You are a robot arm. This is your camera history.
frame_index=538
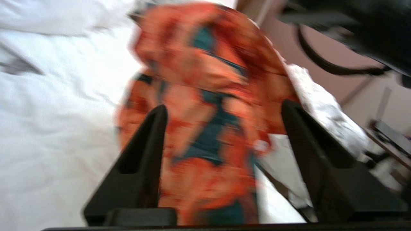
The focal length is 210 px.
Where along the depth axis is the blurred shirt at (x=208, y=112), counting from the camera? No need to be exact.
The blurred shirt at (x=208, y=112) sits about 15 cm away.
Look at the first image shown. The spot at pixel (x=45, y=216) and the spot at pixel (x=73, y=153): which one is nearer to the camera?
The spot at pixel (x=45, y=216) is nearer the lens.
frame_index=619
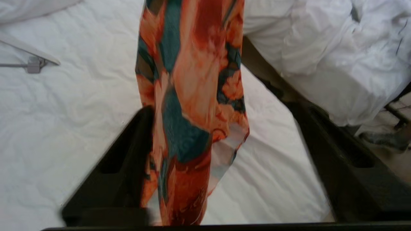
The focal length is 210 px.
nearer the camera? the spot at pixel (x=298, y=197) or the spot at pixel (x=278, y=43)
The spot at pixel (x=298, y=197) is in front.
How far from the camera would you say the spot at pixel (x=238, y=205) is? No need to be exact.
Somewhere near 51 cm.
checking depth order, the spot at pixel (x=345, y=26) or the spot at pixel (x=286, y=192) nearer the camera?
The spot at pixel (x=286, y=192) is closer to the camera.
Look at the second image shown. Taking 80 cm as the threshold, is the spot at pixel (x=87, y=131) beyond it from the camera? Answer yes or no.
No.
